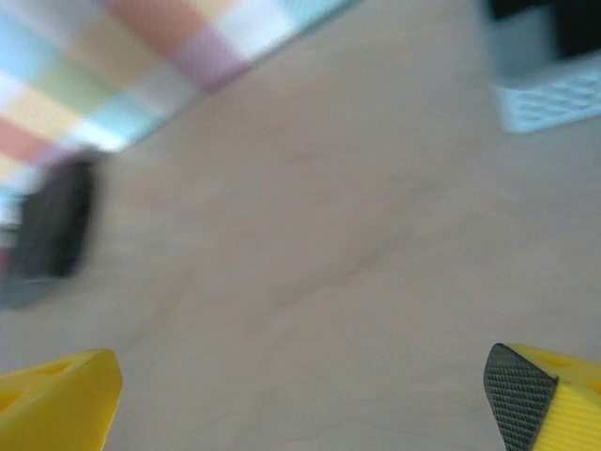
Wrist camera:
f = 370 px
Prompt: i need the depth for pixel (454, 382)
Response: 0.278 m.

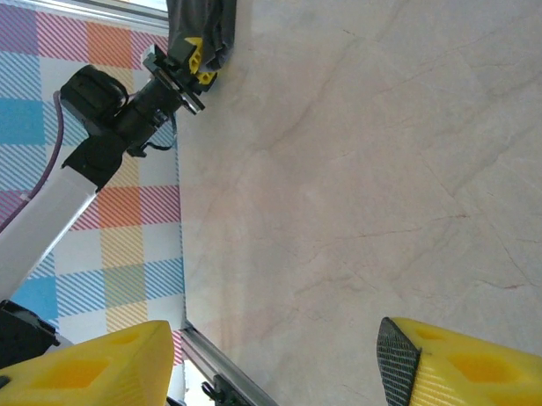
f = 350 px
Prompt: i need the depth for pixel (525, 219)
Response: 0.210 m.

